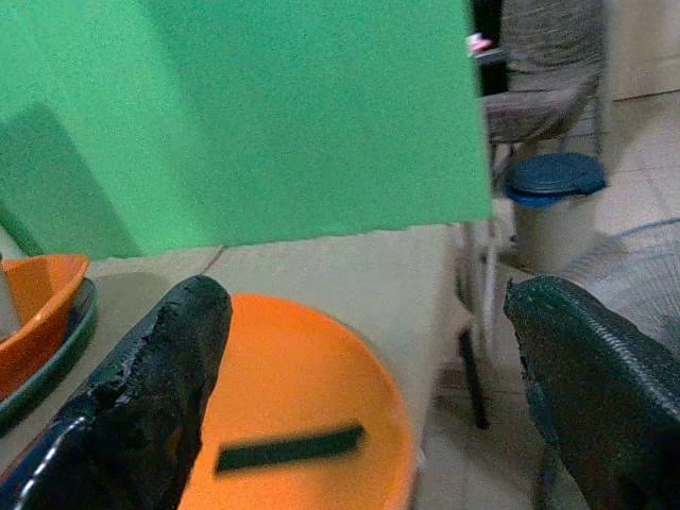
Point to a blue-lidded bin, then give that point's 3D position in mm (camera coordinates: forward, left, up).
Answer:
[558, 179], at (1016, -515, 169)

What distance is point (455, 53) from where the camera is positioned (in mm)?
287

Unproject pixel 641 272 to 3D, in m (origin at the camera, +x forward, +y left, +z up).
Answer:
(0.620, -0.435, -0.032)

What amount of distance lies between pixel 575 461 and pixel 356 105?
292 millimetres

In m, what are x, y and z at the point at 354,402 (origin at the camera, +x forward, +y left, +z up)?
(0.234, -0.008, -0.082)

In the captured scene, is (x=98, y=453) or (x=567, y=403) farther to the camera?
(x=567, y=403)

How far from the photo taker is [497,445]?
0.855 m

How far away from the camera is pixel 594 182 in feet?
3.170

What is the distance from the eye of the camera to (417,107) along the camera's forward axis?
315mm

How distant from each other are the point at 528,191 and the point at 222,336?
1.062m

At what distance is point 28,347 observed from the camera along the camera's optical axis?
0.303 metres

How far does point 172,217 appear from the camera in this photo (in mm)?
453

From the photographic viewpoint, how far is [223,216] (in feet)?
1.414

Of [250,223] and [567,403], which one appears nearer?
[567,403]

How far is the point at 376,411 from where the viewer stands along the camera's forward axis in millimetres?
224

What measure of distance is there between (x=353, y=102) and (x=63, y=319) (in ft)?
0.905

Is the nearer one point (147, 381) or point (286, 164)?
point (147, 381)

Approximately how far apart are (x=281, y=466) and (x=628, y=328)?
0.633 feet
